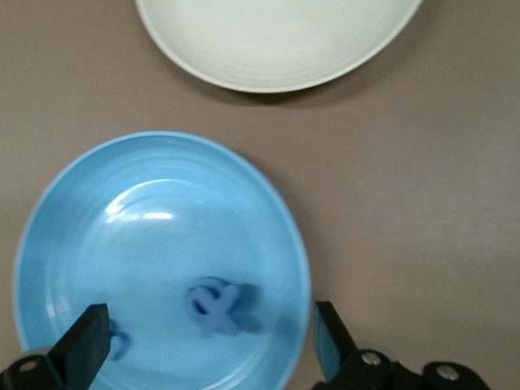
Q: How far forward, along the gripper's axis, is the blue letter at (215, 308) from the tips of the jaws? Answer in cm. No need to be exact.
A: 6 cm
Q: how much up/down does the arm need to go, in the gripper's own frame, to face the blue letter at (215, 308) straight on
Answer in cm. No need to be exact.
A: Down: 3 cm
